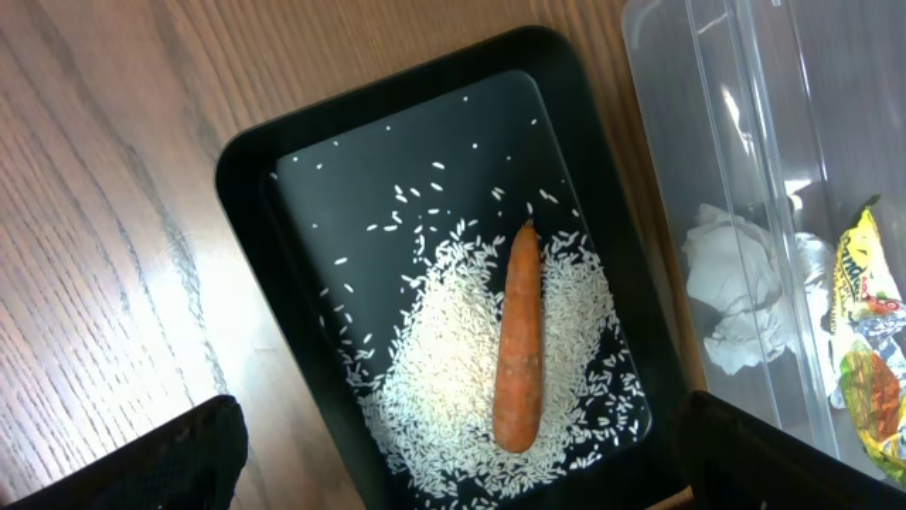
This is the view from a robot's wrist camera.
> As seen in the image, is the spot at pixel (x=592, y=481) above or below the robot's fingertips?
Below.
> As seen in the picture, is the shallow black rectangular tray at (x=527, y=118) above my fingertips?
Yes.
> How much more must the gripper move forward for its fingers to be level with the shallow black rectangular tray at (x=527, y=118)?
0.203 m.
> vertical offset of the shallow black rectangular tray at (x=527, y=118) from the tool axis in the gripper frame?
Up by 0.027 m.
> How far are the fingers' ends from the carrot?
0.166 m.
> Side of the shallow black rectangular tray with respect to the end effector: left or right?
Right.
